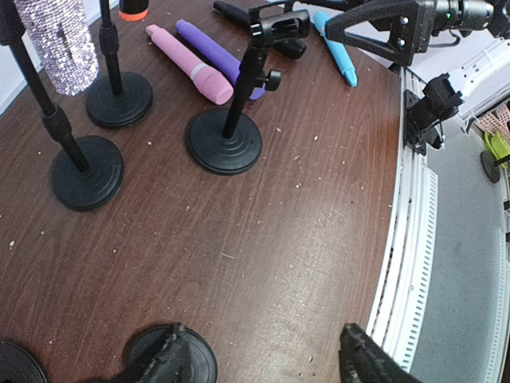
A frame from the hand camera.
Question: Split the photo with one vertical cut so the black stand pole located at <119, 99> and the pink microphone located at <209, 81> land in different parts: is the black stand pole located at <119, 99> in the left or right part?
Answer: left

Question: Suppose someone rolled the pink microphone located at <209, 81> directly at the black stand pole located at <119, 99>. Would it head toward the right or left of the photo?
Answer: left

Question: With x growing to the right, is centre_x minus the glitter microphone located at <56, 24>'s x less than zero?
Answer: no

